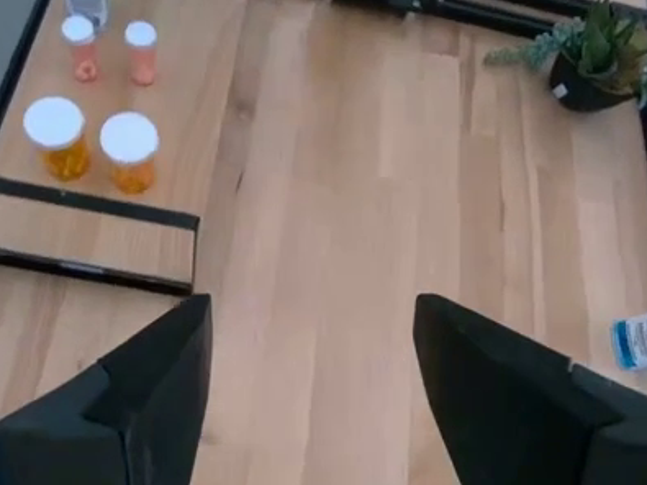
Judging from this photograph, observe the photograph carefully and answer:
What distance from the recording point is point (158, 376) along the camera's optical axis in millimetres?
72

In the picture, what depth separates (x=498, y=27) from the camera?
69.9 centimetres

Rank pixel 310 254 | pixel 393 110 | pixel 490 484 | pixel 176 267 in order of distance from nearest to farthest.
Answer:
1. pixel 490 484
2. pixel 176 267
3. pixel 310 254
4. pixel 393 110

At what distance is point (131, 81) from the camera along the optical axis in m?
0.495

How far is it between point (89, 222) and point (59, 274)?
6.2 cm

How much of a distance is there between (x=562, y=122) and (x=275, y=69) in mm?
357

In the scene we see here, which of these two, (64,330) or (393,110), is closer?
(64,330)

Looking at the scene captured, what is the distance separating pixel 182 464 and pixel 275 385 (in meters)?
0.400

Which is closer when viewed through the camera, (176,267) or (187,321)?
(187,321)

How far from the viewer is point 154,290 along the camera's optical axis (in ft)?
1.553

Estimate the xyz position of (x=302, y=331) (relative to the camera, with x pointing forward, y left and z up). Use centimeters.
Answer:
(50.0, 2.2, -8.3)

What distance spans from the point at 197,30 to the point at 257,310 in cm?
29.6

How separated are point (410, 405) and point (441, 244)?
0.553 ft

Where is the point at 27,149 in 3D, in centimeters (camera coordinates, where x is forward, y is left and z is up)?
(44.1, 26.4, 8.3)

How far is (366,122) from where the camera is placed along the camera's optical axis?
0.604m

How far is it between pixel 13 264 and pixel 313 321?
10.99 inches

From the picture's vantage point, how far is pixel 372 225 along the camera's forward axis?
560 mm

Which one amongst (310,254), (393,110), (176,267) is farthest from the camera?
(393,110)

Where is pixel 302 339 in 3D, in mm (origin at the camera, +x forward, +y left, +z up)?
(498, 21, -90)

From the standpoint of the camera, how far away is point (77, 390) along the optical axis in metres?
0.065

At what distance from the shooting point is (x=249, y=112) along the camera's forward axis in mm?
569

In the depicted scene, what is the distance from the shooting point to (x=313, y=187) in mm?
557
